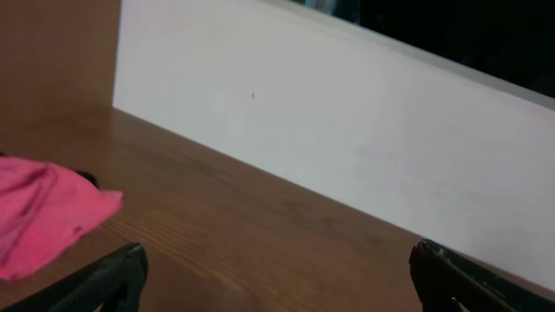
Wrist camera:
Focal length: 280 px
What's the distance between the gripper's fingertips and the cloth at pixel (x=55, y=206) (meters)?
0.441 meters
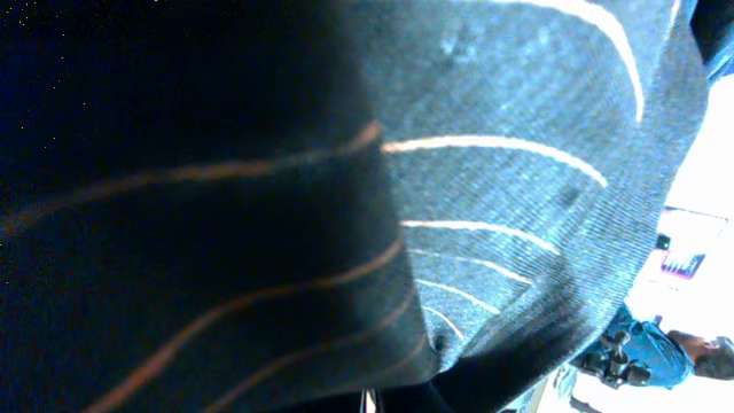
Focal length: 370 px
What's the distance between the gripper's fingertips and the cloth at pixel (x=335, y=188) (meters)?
0.050 meters
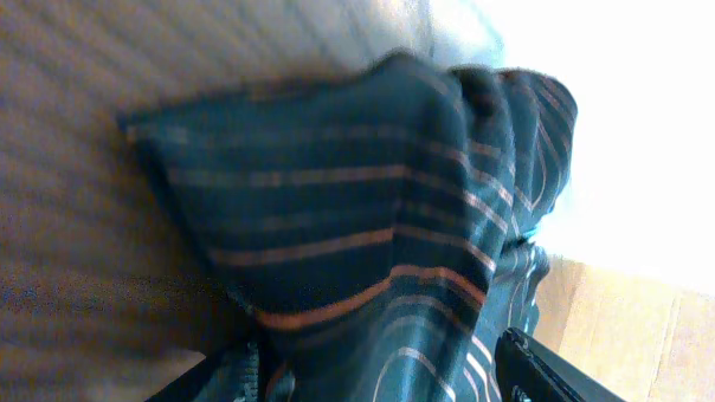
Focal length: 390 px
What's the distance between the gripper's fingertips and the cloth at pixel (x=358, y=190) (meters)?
0.041 meters
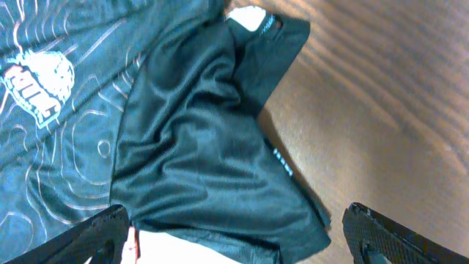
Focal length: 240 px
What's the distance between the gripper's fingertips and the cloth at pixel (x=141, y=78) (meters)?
0.137 meters
